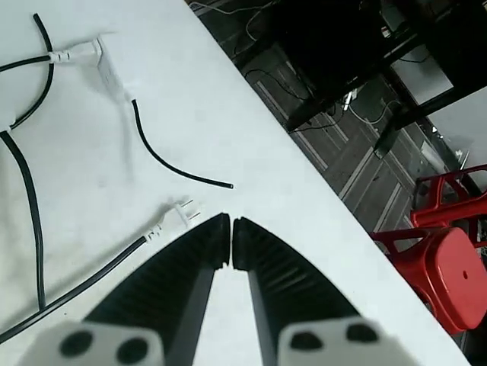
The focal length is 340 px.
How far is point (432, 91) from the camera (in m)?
2.037
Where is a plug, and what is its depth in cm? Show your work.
Location: (178, 220)
Edge pixels: (147, 242), (197, 205)
Size in pixels = sqrt((197 - 147)^2 + (242 - 205)^2) = 62 px
Physical size: about 5.6 cm
Distance = focal length * physical size / size in pixels = 340 * 5.6 / 62 = 30.7 cm
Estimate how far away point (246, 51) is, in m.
1.483
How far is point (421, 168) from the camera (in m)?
2.058
